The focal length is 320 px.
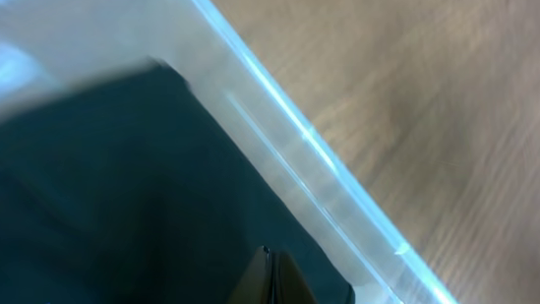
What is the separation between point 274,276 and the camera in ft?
0.24

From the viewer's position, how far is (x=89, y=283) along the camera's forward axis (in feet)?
0.84

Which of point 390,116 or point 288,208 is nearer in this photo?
point 288,208

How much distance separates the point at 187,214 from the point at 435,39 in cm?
36.9

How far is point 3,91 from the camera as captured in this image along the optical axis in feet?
0.89

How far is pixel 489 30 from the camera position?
43.2 centimetres

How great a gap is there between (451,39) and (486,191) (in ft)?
0.65

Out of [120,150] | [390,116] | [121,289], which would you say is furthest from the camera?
[390,116]

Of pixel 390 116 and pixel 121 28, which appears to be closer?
pixel 121 28

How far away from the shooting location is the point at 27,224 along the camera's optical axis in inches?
9.97

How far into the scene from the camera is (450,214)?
1.147 feet

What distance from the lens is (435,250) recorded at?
33.5 centimetres

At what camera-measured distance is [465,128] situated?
0.38 meters

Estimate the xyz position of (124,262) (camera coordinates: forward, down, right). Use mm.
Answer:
(265, 92, -121)

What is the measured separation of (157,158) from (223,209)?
0.247 ft

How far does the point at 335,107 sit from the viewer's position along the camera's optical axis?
1.143ft

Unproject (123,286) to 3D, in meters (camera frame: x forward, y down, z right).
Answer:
(0.262, 0.110, -0.120)

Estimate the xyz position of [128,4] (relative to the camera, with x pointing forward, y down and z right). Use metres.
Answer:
(0.321, -0.149, -0.144)

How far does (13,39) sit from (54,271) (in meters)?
0.21

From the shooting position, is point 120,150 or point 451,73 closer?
point 120,150

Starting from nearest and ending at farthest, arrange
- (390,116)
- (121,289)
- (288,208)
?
(121,289), (288,208), (390,116)

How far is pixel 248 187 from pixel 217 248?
0.201ft

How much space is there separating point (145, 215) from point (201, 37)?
0.610 feet
